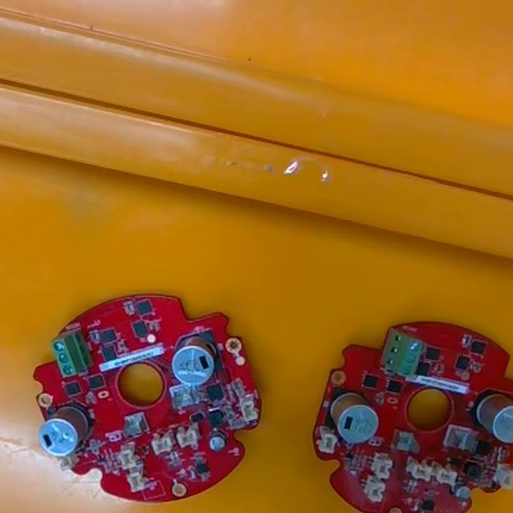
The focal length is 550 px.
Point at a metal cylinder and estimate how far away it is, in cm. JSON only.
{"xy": [351, 418], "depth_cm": 21.4}
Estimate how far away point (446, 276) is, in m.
0.220
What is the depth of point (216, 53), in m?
0.193
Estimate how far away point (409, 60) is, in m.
0.193
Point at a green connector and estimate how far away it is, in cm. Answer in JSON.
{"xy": [70, 352], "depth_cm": 21.5}
